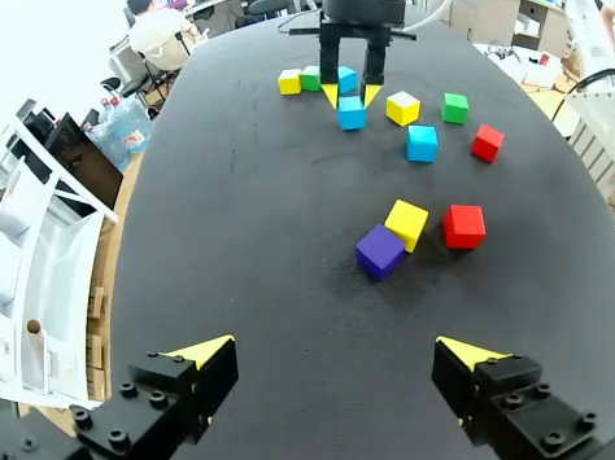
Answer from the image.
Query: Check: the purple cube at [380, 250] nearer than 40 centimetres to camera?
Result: yes
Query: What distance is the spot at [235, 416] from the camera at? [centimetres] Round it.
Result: I'd say 19 centimetres.
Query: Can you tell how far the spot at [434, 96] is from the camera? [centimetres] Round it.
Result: 34 centimetres.
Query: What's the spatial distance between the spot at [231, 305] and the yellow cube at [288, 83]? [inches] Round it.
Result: I get 13 inches.
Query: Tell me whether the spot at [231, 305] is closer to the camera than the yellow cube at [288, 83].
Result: yes
